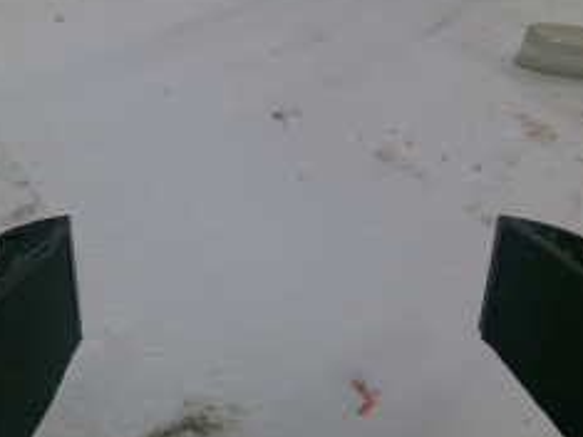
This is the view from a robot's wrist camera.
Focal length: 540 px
Query: Need the closer of point (x=492, y=98) and point (x=6, y=197) to the camera. Tell me briefly.
Result: It's point (x=6, y=197).
Query: Camera distance of point (x=269, y=3)? A rough figure will do. Tell me briefly.
Result: Maybe 35 cm.
Query: How far back from the lens is point (x=442, y=88)? A rough figure will do. Tell me briefly.
Result: The depth is 29 cm.
